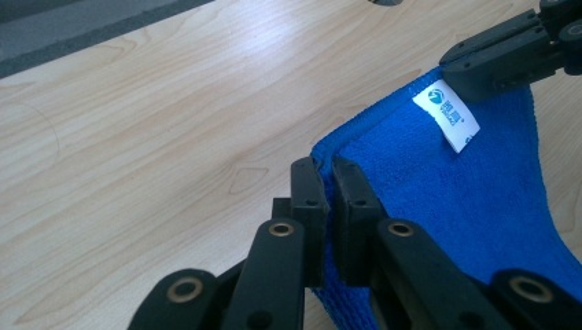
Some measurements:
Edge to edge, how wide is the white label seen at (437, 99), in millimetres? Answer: 15 millimetres
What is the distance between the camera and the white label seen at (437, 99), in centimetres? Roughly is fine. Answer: 14 centimetres
